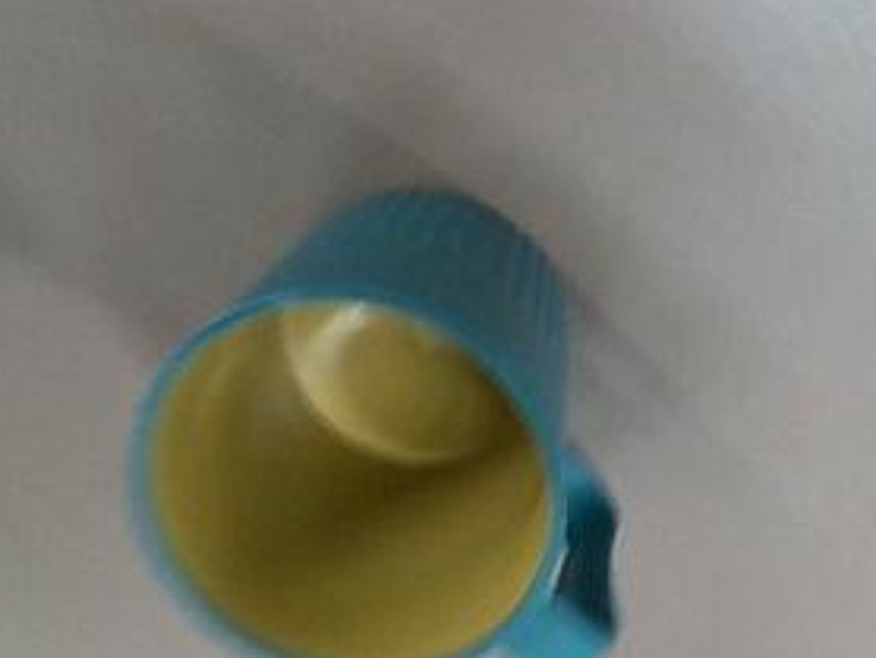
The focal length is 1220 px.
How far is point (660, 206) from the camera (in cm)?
29.6
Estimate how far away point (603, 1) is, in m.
0.282
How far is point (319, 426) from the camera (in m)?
0.312
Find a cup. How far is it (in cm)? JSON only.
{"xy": [367, 499], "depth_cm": 29.9}
